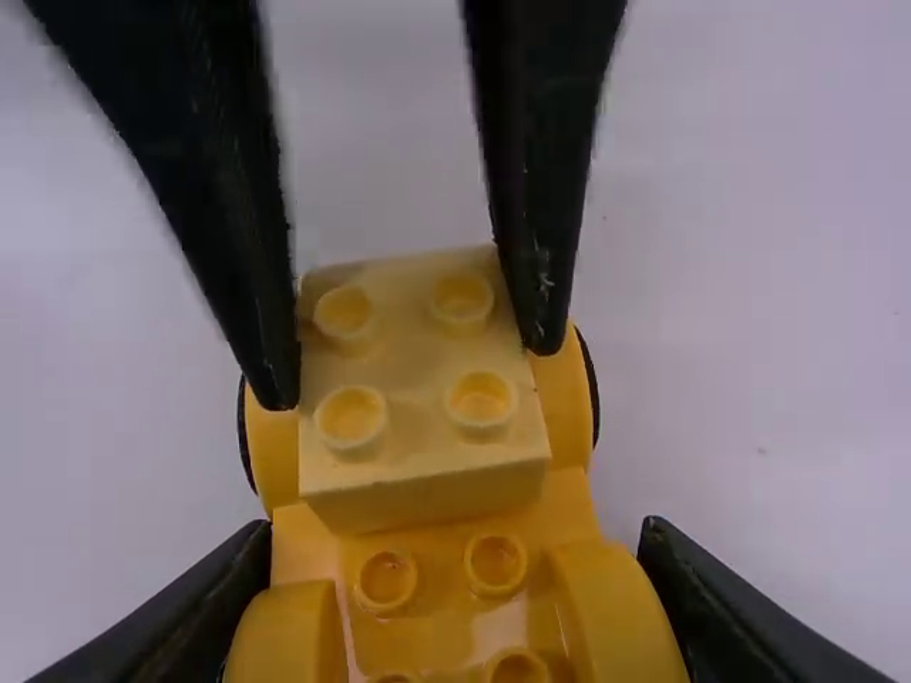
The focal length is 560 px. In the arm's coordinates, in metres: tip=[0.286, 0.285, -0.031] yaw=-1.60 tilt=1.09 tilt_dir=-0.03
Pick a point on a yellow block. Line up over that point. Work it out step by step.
Yellow block: pixel (424, 430)
Where the gripper would land: (461, 552)
Error right in the picture ≈ -0.004 m
Error up in the picture ≈ 0.007 m
Picture right, in the arm's axes = (cos(yaw), sin(yaw)) = (cos(-1.60), sin(-1.60)) = (-0.029, -1.000)
Picture up, in the arm's axes = (-sin(yaw), cos(yaw)) = (1.000, -0.029)
Move = error right * picture right + error up * picture up = -0.004 * (-0.029, -1.000) + 0.007 * (1.000, -0.029) = (0.007, 0.004) m
Goal = tip + move = (0.286, 0.285) + (0.007, 0.004) = (0.293, 0.289) m
Distance to move = sqrt(0.007^2 + 0.004^2) = 0.008 m
Lined up already (within 0.02 m)? 0.008 < 0.02, so yes
